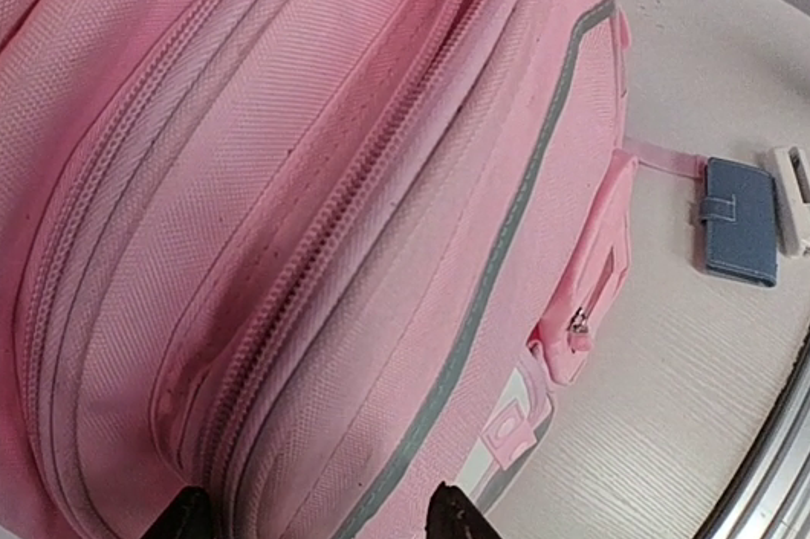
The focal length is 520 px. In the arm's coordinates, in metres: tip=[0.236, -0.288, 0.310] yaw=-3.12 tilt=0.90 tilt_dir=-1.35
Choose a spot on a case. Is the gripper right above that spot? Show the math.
Case: pixel (741, 220)
Where the gripper would land: (330, 506)
Error right in the picture: about 0.290 m
Error up in the picture: about 0.171 m
Picture right, in the arm's axes = (cos(yaw), sin(yaw)) = (cos(-3.12), sin(-3.12)) = (-1.000, -0.022)
Picture up, in the arm's axes = (-sin(yaw), cos(yaw)) = (0.022, -1.000)
Move = error right * picture right + error up * picture up = 0.290 * (-1.000, -0.022) + 0.171 * (0.022, -1.000) = (-0.286, -0.177) m
Target = tip + move = (0.236, -0.288) + (-0.286, -0.177) = (-0.050, -0.465) m
Distance to move = sqrt((-0.286)^2 + (-0.177)^2) = 0.336 m
Lined up (within 0.02 m)? 0.336 >= 0.02, so no
